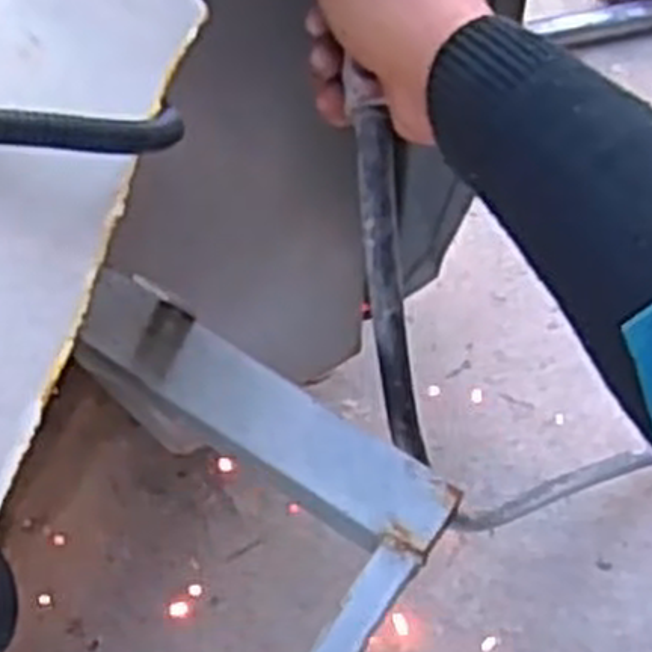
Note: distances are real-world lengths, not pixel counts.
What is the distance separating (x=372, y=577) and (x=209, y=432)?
0.10m

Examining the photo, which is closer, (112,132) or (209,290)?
(112,132)

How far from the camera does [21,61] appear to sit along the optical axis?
0.883ft

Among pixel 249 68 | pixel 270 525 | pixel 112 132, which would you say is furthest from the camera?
pixel 270 525

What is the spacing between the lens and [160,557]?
1018 mm

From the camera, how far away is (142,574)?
101.5cm

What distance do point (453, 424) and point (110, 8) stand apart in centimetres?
77.0

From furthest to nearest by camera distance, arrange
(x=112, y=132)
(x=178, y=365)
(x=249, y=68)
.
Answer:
1. (x=249, y=68)
2. (x=178, y=365)
3. (x=112, y=132)

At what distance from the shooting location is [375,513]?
536 mm

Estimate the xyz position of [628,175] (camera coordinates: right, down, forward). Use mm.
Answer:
(103, -51, 407)

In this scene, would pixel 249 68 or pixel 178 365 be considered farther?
pixel 249 68

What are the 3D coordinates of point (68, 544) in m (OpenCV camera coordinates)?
(-0.225, 0.192, 1.044)

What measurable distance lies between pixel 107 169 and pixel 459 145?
0.23 metres

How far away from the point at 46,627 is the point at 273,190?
18.57 inches

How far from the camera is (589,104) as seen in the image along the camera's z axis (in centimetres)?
44.3

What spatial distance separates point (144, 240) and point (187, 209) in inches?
1.71

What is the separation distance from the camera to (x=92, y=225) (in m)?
0.28

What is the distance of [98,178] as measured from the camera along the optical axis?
28.1 centimetres

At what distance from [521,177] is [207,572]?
0.63 m

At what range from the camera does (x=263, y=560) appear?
0.98 m

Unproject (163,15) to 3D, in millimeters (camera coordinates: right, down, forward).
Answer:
(-39, -74, 295)

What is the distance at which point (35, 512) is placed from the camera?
41.66 inches
